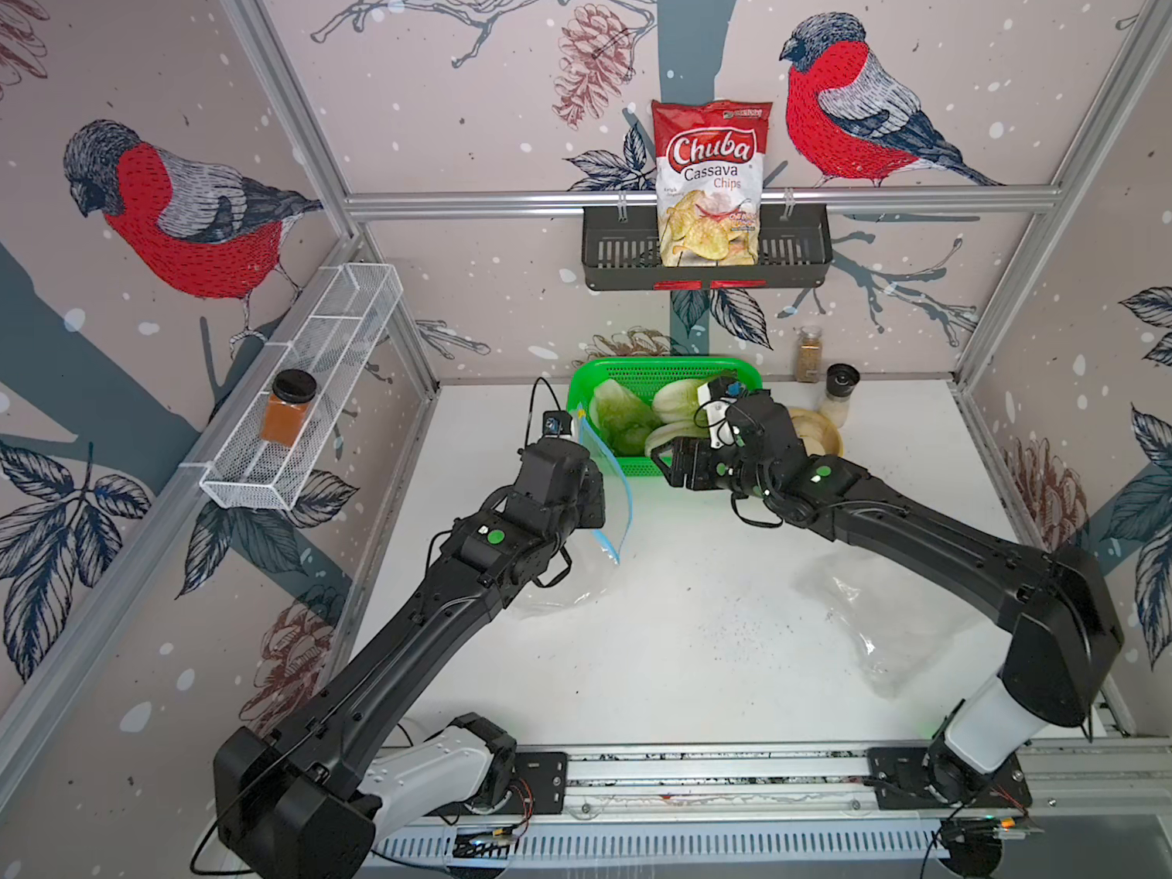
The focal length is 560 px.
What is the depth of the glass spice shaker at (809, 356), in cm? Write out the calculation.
Edges: (809, 327), (809, 384)
Physical span ≈ 12.2 cm
Span in pixels = 384 - 327 = 57 px
Depth = focal length × physical span / span in pixels = 560 × 12.2 / 57 = 119.9 cm
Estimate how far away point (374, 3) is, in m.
0.760
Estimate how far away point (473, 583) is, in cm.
49.4
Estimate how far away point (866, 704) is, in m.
0.819
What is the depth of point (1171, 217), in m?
0.761
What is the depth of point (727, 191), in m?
0.866
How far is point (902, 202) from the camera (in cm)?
94.1
